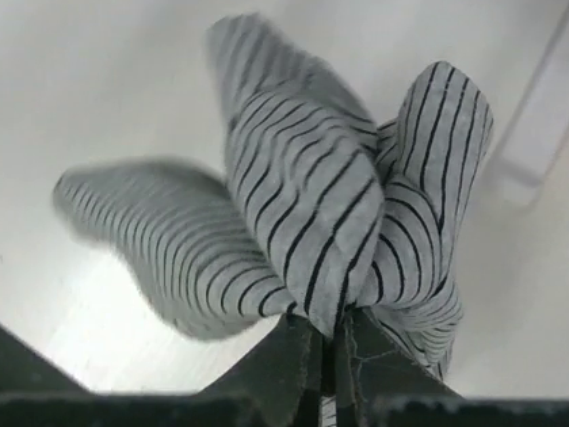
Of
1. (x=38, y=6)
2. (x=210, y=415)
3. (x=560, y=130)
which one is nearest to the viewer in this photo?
(x=210, y=415)

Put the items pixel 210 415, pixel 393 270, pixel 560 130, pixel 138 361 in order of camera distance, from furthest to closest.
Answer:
1. pixel 138 361
2. pixel 560 130
3. pixel 393 270
4. pixel 210 415

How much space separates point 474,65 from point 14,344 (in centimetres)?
34.3

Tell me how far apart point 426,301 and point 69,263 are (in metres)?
0.298

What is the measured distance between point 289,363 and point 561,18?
0.361 metres

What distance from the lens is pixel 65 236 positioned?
1.260 feet

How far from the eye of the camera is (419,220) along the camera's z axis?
0.137 meters

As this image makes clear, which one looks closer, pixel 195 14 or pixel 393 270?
pixel 393 270

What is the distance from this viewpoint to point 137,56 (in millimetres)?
393

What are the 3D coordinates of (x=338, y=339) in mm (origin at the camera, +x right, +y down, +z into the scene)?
(10, 22, 103)

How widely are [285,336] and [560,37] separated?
328 millimetres

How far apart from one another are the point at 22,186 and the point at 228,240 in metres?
0.295

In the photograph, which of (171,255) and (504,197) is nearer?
(171,255)

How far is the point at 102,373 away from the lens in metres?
0.373

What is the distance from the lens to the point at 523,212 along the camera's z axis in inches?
14.02

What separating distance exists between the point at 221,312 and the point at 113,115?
284mm

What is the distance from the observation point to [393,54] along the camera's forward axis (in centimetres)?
37.6

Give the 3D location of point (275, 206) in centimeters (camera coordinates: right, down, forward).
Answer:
(-0.2, -0.1, 13.5)

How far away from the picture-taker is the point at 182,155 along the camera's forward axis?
0.382 metres

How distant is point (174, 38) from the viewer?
39.2cm

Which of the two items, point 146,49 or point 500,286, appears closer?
point 500,286

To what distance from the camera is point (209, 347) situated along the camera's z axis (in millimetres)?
367

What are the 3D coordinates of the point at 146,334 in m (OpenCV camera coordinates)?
(-0.085, 0.075, 0.372)
